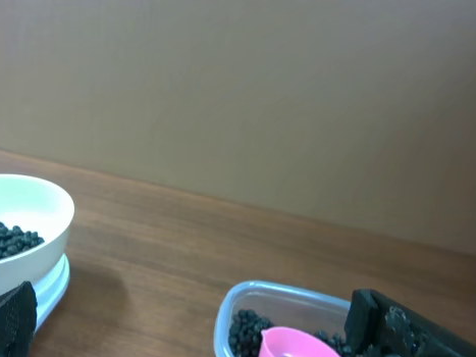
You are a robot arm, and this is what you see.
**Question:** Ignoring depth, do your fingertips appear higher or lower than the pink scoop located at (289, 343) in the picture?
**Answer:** higher

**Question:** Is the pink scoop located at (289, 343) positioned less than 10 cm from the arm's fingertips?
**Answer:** no

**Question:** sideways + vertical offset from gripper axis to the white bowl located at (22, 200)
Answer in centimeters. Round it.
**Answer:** left by 21 cm / down by 11 cm

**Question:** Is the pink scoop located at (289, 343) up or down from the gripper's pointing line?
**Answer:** down

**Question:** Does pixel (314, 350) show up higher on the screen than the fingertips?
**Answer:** no

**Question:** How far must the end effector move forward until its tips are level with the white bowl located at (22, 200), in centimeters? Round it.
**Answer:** 28 cm

